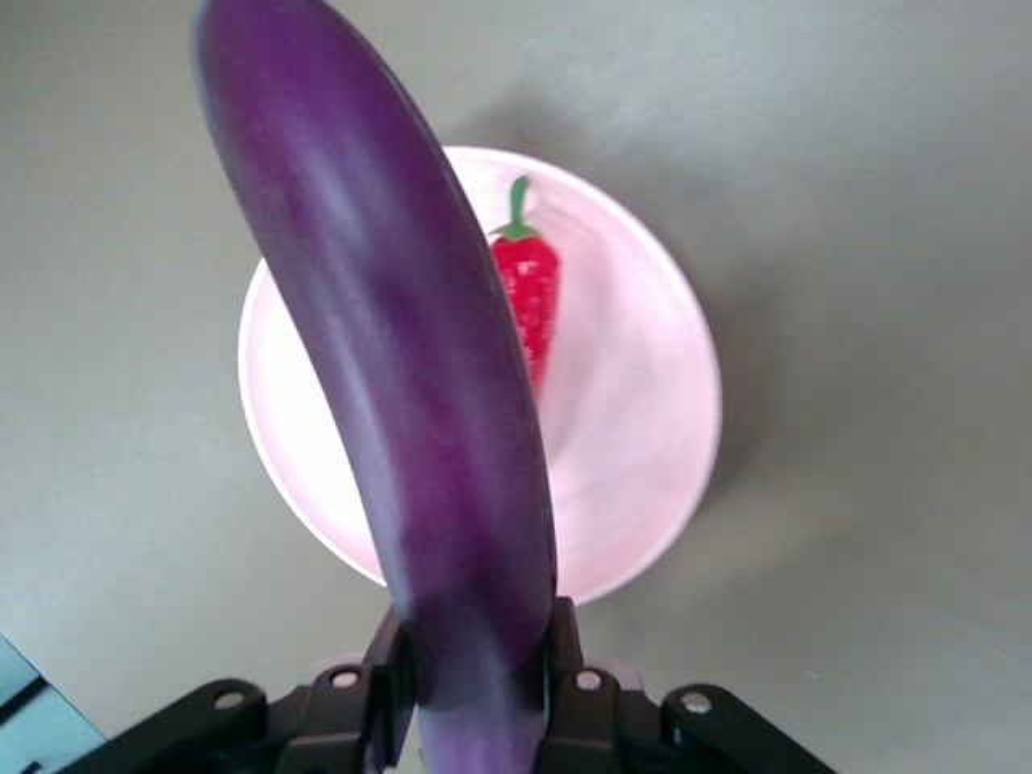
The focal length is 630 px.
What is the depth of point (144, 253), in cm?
28.6
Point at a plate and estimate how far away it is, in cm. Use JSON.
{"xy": [629, 403], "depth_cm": 25.3}
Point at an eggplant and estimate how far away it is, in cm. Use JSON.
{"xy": [371, 241], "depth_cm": 9.7}
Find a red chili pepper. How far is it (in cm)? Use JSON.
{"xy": [528, 262], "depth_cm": 22.8}
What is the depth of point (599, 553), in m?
0.27
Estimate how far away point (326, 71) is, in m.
0.09
